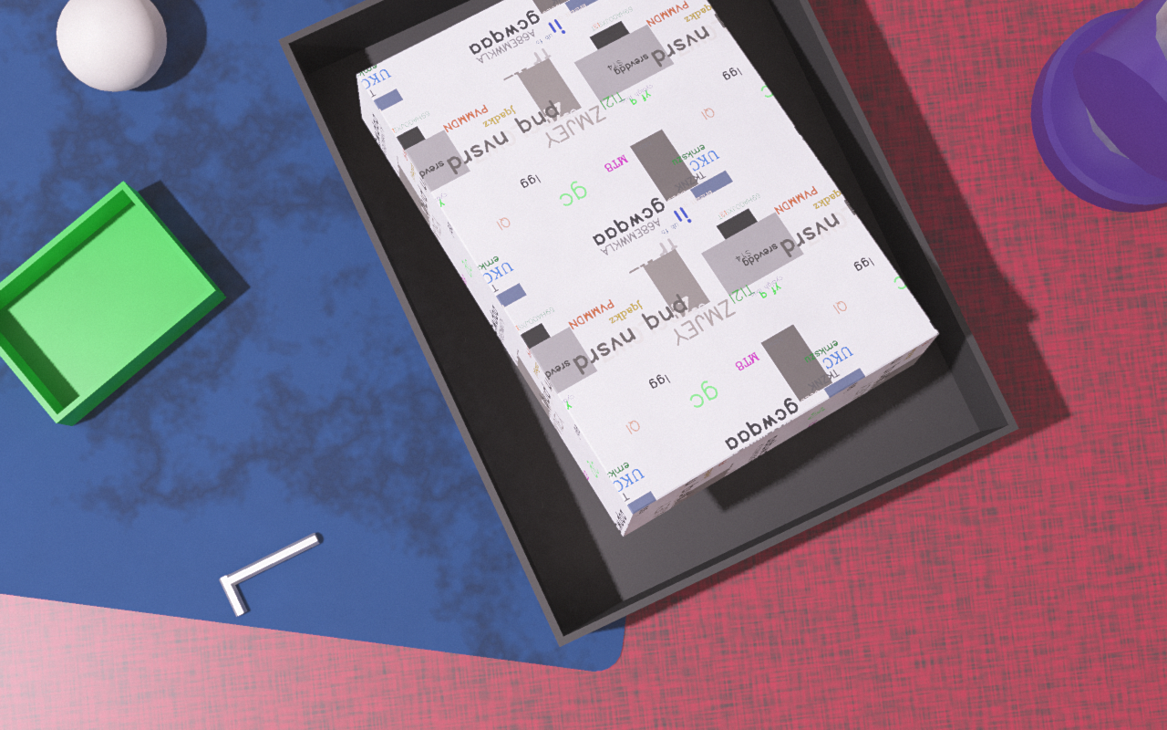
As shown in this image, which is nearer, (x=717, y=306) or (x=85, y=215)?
(x=717, y=306)

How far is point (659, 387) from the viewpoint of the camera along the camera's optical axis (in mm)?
928

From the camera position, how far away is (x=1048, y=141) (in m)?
1.066

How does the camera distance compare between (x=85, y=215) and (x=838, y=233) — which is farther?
(x=85, y=215)

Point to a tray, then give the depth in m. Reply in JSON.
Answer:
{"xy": [99, 305], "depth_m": 1.079}

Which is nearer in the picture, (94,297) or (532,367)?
(532,367)

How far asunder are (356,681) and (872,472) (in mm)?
350

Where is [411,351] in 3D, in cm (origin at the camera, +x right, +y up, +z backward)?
(-11.0, 0.8, -108.0)

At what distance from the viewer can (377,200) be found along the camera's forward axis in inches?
42.74

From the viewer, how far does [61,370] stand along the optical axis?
3.526ft

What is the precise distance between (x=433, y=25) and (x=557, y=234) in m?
0.221

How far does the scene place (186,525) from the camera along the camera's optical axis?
1.069 m

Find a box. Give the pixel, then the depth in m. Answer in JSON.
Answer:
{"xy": [642, 235], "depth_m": 0.955}

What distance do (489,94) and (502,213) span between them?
7.4cm

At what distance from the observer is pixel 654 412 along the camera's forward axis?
0.923 m

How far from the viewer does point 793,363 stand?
93.8 cm

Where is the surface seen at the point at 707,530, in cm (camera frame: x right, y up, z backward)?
(7.8, -10.4, -106.7)

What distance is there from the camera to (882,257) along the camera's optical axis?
0.961m
